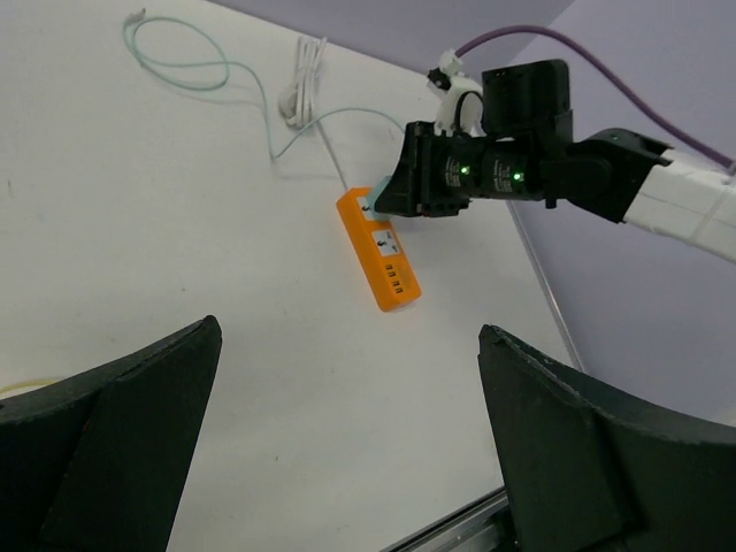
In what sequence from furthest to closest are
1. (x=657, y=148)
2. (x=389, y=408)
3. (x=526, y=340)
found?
(x=526, y=340), (x=389, y=408), (x=657, y=148)

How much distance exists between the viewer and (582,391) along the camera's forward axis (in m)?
0.088

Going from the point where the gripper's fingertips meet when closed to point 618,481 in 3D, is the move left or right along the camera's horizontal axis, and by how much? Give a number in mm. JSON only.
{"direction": "right", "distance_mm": 43}

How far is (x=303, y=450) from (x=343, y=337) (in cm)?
13.0

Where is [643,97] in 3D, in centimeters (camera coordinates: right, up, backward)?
(44.4, 29.1, -71.3)

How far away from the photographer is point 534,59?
2.825 ft

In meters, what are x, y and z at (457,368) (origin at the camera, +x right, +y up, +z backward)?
(0.119, -0.117, -0.588)

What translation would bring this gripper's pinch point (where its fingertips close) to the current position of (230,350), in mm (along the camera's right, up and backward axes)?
(-123, -50, -278)

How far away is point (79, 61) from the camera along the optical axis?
1.496ft

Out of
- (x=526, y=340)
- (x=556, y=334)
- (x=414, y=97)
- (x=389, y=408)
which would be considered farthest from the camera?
(x=414, y=97)

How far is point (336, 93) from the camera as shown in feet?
2.219

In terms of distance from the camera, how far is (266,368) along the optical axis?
1.441ft

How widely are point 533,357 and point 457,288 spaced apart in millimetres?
550

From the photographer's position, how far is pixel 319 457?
433 mm

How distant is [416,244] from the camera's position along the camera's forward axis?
64.1 centimetres

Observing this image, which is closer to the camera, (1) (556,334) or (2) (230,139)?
(2) (230,139)

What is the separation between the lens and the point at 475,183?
1.450 ft

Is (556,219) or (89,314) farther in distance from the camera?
(556,219)

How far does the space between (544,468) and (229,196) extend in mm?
463

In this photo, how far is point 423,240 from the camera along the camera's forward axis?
0.653m

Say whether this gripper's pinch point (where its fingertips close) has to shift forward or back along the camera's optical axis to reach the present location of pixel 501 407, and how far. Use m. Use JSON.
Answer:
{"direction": "back", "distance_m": 0.026}

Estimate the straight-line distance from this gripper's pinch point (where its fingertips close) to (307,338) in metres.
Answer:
0.339

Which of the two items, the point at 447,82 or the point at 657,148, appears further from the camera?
the point at 447,82

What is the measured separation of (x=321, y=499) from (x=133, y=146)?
39.4 cm

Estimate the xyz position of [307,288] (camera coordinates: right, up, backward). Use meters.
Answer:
(-0.066, -0.010, -0.506)

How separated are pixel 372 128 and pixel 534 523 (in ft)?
2.165

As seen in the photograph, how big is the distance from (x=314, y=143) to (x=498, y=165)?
28.1 centimetres
